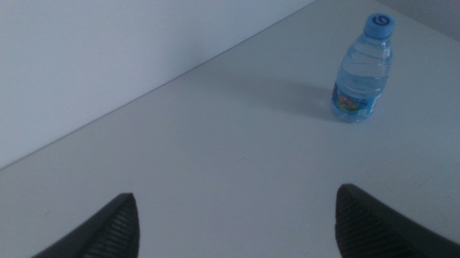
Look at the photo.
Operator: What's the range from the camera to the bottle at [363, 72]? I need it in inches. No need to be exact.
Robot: 17 inches
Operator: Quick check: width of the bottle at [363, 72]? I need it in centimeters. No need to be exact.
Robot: 6 centimeters
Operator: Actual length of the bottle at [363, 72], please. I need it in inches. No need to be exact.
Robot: 6 inches
